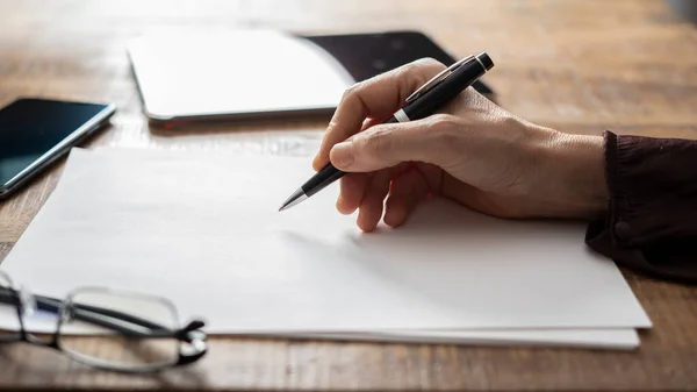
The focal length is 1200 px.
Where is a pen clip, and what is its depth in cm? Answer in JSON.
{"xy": [438, 79], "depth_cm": 61.0}
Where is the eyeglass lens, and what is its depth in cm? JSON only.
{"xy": [121, 341], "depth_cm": 51.9}
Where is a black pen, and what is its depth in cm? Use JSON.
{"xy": [409, 113], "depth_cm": 60.7}
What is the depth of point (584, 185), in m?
0.597
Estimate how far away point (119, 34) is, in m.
0.832
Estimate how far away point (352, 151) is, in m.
0.586
